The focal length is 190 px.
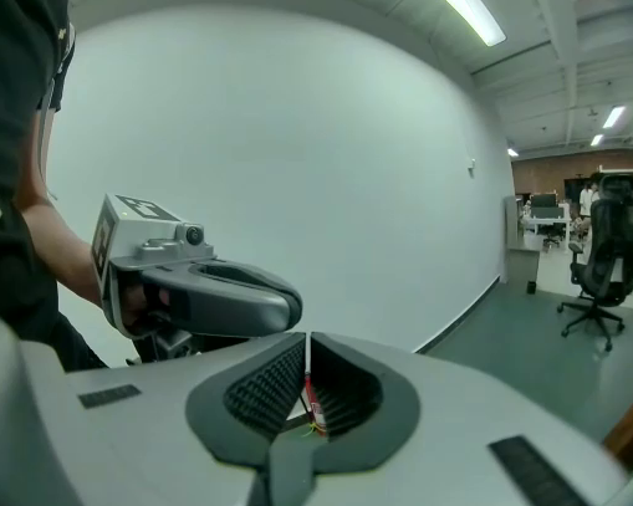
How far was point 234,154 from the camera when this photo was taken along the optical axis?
57.1cm

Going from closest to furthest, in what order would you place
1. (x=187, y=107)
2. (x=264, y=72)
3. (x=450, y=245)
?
(x=187, y=107) < (x=264, y=72) < (x=450, y=245)

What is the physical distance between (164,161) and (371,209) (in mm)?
851

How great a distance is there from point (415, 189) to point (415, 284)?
54.0 cm

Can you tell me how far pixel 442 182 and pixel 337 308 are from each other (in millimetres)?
1053

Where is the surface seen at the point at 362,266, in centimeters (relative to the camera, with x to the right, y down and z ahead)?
(21.0, 6.3, 84.3)

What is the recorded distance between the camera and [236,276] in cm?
15.3

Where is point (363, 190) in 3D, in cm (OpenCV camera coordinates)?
(21.5, -27.9, 80.6)

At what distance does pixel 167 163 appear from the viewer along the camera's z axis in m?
0.481

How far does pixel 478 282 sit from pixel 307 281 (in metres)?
1.767

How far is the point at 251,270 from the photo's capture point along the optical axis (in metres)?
0.156

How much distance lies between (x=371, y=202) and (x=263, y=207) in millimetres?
490

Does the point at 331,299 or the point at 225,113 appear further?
the point at 331,299

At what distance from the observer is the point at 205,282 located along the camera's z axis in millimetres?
101

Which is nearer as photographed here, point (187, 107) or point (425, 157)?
point (187, 107)

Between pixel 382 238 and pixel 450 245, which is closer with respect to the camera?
pixel 382 238

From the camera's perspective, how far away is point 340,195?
2.487ft

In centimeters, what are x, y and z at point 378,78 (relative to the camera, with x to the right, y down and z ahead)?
(36.9, -97.8, 79.0)

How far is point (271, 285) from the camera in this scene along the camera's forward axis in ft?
0.427

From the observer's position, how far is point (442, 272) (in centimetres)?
114.4

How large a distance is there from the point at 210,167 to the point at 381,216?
0.751m

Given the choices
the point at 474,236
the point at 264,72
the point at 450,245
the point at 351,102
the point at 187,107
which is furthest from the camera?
the point at 474,236

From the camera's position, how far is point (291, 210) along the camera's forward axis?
68.1 centimetres
